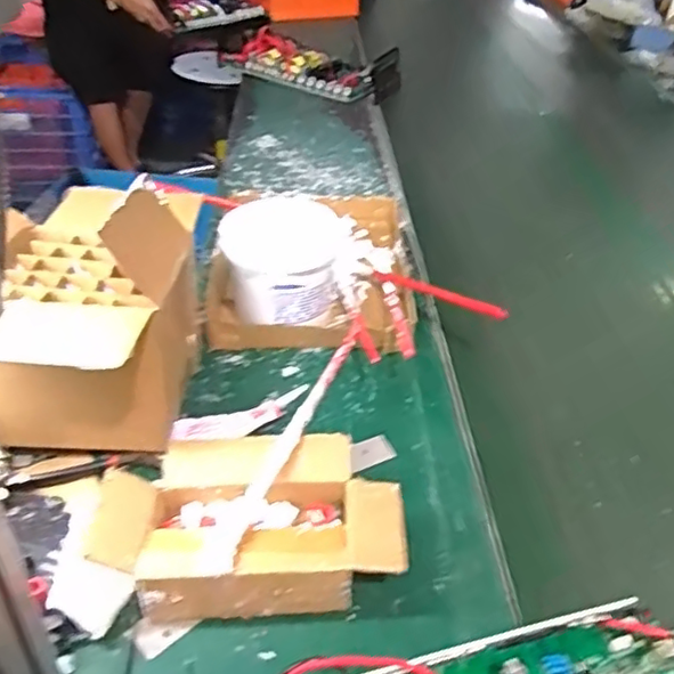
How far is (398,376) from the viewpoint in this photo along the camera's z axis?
720 mm

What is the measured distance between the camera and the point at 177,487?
548mm

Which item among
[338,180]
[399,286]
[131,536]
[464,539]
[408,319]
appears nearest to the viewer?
[131,536]

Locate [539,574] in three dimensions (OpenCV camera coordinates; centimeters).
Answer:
(24.0, 27.3, 75.4)

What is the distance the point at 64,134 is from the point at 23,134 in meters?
0.130

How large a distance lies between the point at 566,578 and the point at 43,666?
56.5cm

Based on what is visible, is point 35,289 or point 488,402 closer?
point 35,289

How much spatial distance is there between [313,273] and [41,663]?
43.5cm

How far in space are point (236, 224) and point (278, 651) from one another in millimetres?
423

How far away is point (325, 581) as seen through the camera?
486 millimetres

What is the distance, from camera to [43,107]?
221.4 cm

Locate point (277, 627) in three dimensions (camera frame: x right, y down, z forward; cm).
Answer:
(-3.9, 21.2, 50.6)

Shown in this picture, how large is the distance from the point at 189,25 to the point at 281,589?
5.654 ft

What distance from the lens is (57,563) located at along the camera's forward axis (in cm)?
49.7

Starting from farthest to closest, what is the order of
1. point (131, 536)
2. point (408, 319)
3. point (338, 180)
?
point (338, 180), point (408, 319), point (131, 536)

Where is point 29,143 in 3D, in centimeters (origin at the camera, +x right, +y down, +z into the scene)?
(-97.2, -63.5, 229.3)

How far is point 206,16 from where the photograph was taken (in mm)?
1866

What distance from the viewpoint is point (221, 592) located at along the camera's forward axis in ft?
1.594

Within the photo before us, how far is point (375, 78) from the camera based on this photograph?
1423 millimetres

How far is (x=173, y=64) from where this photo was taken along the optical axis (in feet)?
7.279

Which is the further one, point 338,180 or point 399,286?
point 338,180

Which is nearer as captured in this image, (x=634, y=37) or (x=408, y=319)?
(x=408, y=319)

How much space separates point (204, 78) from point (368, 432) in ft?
6.101
